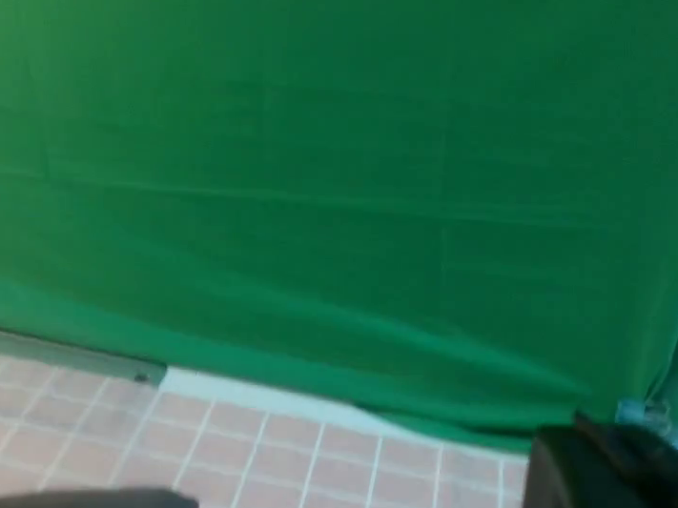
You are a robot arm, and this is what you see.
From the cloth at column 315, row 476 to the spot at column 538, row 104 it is 31.4 cm.
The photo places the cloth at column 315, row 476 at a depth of 65.6 cm.
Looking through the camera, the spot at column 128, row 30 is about 61.0 cm away.
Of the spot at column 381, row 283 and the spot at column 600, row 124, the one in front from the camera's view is the spot at column 600, row 124.
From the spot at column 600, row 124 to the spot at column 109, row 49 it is 34.4 cm.
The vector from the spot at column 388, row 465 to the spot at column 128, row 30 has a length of 37.9 cm.
